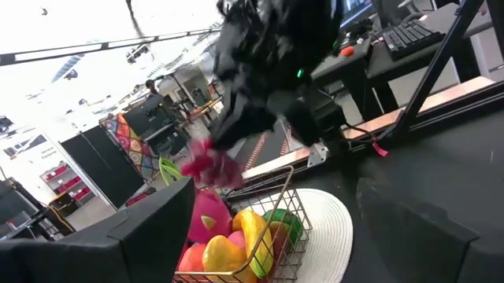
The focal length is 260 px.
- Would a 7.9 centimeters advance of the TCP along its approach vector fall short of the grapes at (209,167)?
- Yes
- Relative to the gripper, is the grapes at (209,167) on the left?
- Yes
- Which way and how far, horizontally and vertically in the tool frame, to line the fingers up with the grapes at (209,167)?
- Left 6.7 centimeters, down 8.0 centimeters
